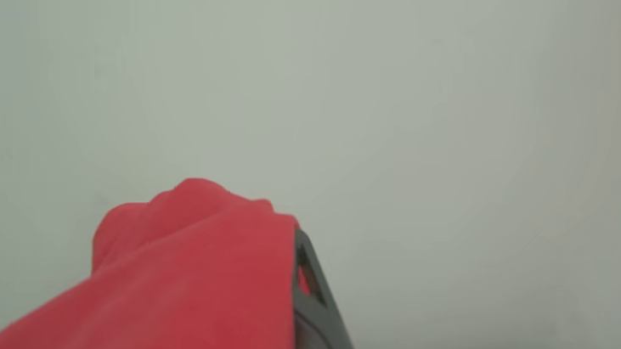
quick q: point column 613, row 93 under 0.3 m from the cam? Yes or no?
no

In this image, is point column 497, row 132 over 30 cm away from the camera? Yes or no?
yes

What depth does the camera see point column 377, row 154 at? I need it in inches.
It's roughly 22.4 in from the lens.

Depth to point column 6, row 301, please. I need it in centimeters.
Approximately 49.8 cm.

